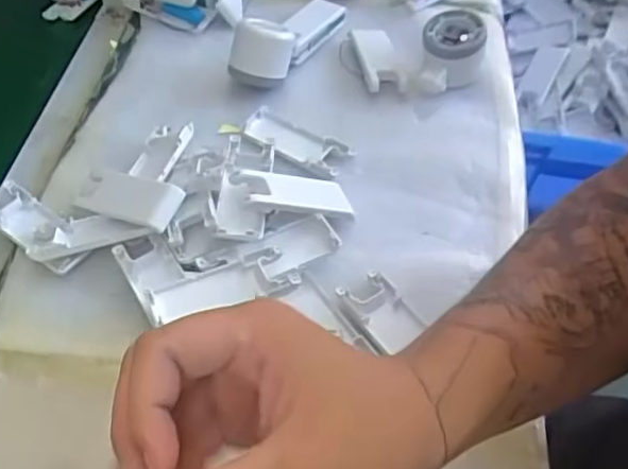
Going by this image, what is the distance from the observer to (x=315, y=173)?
566mm

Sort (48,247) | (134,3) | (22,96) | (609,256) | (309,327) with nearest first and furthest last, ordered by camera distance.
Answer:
(309,327) < (609,256) < (48,247) < (134,3) < (22,96)

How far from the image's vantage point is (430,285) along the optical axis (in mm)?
495

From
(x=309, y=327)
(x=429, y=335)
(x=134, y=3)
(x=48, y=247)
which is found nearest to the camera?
(x=309, y=327)

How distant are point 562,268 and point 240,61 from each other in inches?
14.80

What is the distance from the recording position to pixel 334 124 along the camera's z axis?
60.4cm

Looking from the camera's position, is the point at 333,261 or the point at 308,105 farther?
the point at 308,105

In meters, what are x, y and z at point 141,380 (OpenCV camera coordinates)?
(-0.061, 0.052, 0.227)

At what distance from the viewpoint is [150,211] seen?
0.482 meters

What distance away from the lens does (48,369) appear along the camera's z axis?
437mm

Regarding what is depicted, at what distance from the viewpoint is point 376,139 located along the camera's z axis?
0.597 metres

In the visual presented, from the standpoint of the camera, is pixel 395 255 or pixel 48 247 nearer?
pixel 48 247

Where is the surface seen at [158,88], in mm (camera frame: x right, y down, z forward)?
(-158, -149, 639)

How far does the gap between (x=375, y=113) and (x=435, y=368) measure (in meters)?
0.379

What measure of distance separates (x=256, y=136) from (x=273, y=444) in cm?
39.7

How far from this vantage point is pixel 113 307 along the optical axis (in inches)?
18.72

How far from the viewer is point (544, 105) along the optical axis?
2.807ft

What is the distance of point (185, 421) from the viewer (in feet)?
0.884

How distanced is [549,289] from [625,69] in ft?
2.191

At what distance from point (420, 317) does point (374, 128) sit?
0.206 m

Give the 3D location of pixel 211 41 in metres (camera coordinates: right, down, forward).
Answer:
(-0.113, -0.213, 0.698)

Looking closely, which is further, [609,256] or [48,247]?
[48,247]
